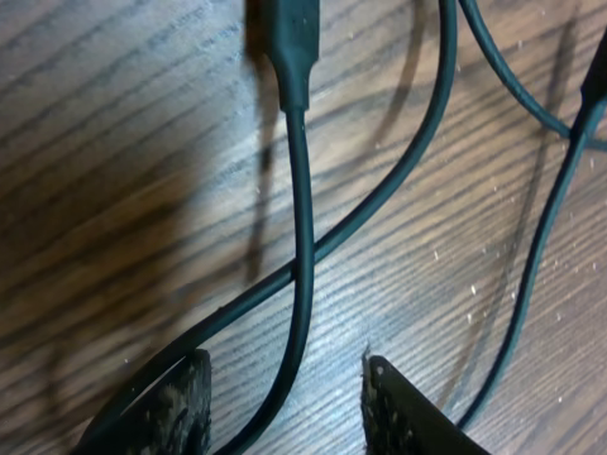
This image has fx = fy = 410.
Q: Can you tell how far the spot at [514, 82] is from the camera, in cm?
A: The spot at [514, 82] sits about 12 centimetres away.
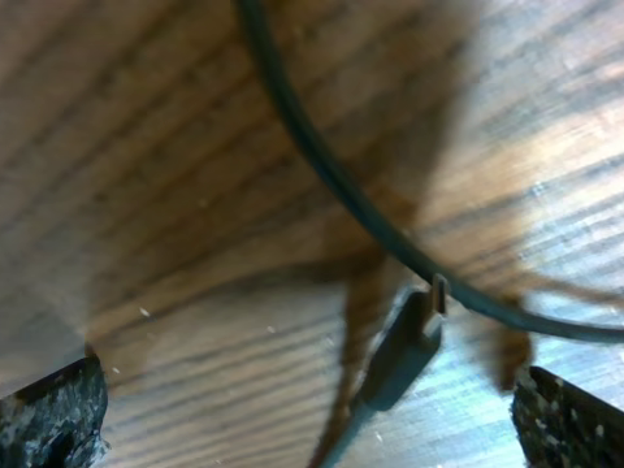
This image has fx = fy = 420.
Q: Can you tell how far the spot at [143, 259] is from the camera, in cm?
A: The spot at [143, 259] sits about 8 centimetres away.
